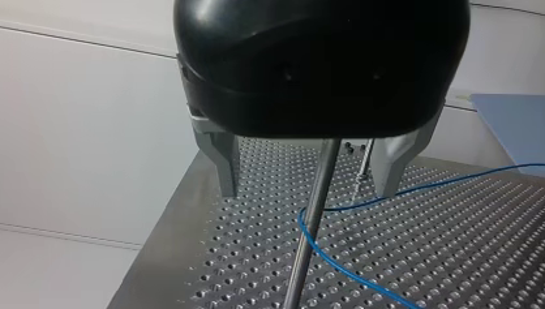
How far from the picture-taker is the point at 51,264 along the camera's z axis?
49.24 inches

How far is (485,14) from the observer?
3.761 ft

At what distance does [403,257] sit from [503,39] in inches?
40.65

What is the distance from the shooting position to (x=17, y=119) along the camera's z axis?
122.4cm

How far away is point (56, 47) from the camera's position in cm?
113.6

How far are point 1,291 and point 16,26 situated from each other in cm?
74.5

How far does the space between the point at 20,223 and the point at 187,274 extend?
1.309 metres

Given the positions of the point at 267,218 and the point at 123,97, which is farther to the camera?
the point at 123,97

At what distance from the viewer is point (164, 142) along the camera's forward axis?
48.35 inches

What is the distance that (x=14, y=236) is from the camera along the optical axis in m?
1.344

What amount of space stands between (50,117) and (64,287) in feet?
1.667

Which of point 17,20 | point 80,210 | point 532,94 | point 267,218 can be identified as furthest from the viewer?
point 80,210

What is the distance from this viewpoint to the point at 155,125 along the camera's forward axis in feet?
3.965

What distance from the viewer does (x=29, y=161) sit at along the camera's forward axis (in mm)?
1276

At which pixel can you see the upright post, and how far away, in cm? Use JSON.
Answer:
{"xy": [312, 214], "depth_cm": 26.6}

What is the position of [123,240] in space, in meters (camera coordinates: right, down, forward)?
(-0.515, 0.298, 1.371)

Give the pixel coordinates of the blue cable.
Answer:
[350,275]

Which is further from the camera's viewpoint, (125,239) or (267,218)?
(125,239)

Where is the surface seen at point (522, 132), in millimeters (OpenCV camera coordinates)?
(664, -59, 1050)

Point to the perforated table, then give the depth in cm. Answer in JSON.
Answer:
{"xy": [467, 247], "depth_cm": 45.7}
